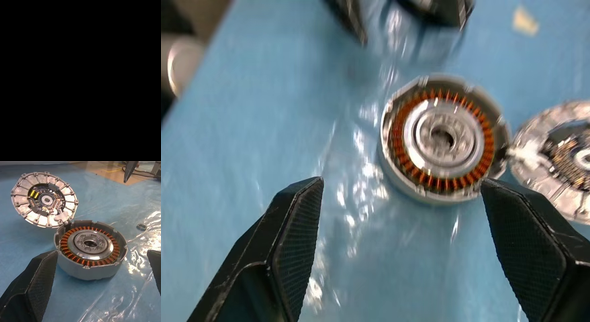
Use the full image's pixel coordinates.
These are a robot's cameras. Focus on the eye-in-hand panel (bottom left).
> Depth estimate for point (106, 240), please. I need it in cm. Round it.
18 centimeters
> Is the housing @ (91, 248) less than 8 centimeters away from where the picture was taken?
no
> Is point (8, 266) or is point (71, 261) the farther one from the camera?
point (8, 266)
